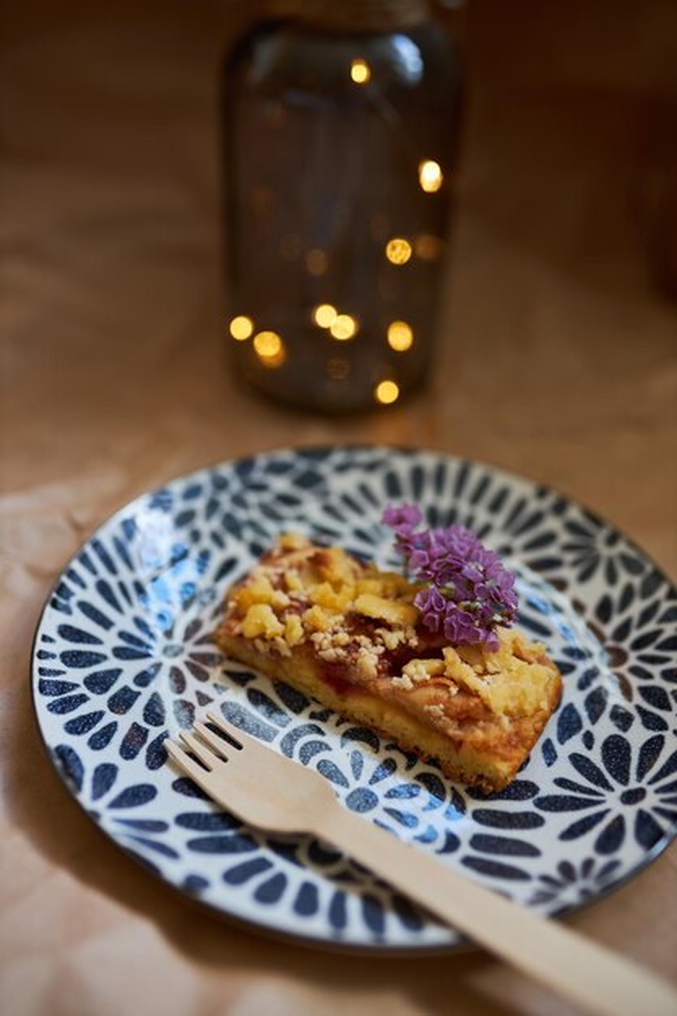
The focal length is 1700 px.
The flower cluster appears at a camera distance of 0.495m.
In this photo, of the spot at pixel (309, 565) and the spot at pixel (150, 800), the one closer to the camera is the spot at pixel (150, 800).
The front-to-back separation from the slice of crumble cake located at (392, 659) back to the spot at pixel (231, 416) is 0.153m.
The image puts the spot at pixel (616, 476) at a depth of 0.614m.
